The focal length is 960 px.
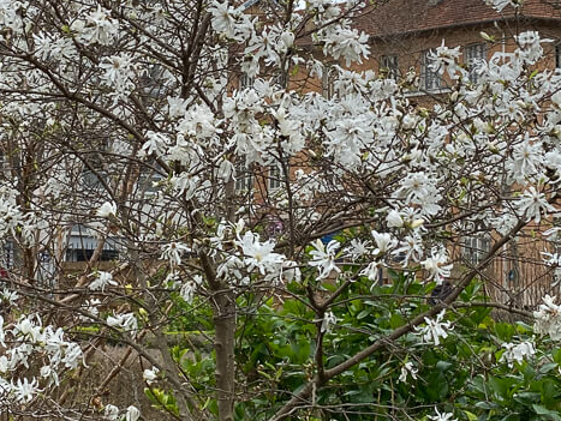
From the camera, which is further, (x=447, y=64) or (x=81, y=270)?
(x=81, y=270)

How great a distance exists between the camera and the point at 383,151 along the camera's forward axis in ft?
8.90

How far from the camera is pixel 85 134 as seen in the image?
3056 millimetres

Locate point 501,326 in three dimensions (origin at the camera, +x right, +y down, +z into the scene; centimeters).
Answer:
(67, 35, 298)

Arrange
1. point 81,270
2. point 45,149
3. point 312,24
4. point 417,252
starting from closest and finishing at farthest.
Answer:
1. point 417,252
2. point 312,24
3. point 45,149
4. point 81,270

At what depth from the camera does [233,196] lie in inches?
109

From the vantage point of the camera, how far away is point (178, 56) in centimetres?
283

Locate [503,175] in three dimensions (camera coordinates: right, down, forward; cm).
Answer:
(58, -9, 252)

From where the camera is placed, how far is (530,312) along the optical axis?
102 inches

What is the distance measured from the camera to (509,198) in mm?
2534

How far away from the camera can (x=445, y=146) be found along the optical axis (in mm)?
2675

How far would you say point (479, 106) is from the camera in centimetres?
285

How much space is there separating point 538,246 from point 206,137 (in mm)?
1384

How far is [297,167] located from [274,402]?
77cm

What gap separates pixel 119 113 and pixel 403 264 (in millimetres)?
1199

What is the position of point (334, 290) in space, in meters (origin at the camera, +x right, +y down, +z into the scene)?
(0.17, 0.25, 2.99)

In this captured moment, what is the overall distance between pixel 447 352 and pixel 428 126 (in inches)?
26.8

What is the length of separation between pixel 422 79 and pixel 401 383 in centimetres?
132

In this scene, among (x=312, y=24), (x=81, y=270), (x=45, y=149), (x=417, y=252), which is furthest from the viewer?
(x=81, y=270)

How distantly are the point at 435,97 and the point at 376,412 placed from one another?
979 mm

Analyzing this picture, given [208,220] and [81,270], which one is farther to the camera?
[81,270]

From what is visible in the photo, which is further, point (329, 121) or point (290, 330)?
point (290, 330)

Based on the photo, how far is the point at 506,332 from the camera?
117 inches
